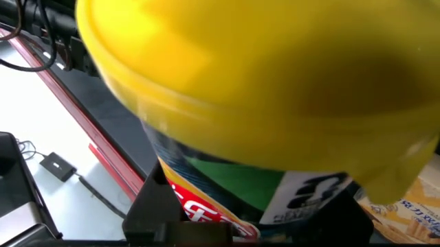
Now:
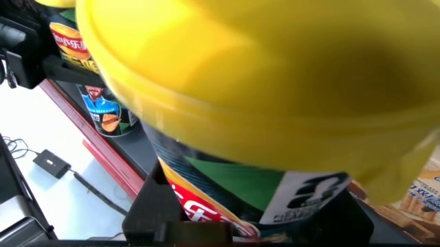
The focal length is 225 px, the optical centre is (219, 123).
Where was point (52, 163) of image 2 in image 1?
[58, 166]
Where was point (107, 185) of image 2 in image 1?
[111, 190]
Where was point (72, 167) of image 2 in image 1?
[78, 171]
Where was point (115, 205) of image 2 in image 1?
[118, 210]
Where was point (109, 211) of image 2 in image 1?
[112, 216]
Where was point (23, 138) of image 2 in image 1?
[31, 141]
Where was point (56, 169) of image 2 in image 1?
[62, 173]
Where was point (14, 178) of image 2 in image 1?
[27, 184]
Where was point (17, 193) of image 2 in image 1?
[29, 200]
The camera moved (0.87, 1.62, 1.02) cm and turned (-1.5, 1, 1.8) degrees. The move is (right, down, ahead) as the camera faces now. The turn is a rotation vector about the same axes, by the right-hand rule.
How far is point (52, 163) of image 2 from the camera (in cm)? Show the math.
In image 1: (58, 166)
Lens distortion: small
Corrected for the turn = (58, 166) rotated by (1.5, -1, -1.8) degrees = (54, 166)
Parallax in y = 166 - 163 = 3 px, too small to triangulate
Depth ≈ 129.6 cm
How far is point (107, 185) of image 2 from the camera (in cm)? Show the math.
In image 1: (111, 190)
Lens distortion: small
Corrected for the turn = (111, 190) rotated by (1.5, -1, -1.8) degrees = (109, 188)
Parallax in y = 188 - 185 = 3 px, too small to triangulate
Depth ≈ 124.8 cm
